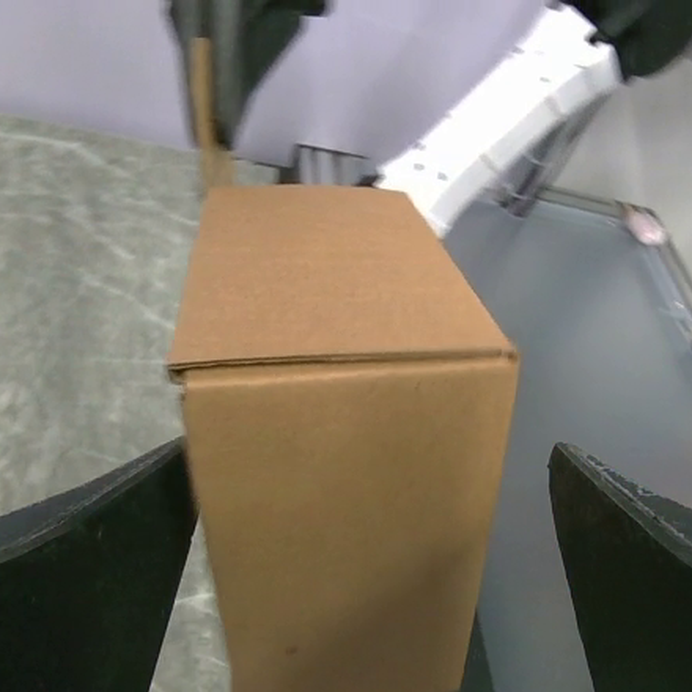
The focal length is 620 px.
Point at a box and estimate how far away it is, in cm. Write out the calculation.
Position in the image: (343, 365)
Edge pixels: (191, 468), (511, 409)
Span in the image = √((511 - 191)² + (468 - 409)²) = 325 px
True span ≈ 5.7 cm
Distance from the camera = focal length × true span / span in the image = 620 × 5.7 / 325 = 10.9 cm
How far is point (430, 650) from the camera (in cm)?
14.5
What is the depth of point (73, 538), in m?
0.091
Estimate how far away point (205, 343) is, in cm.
10.2
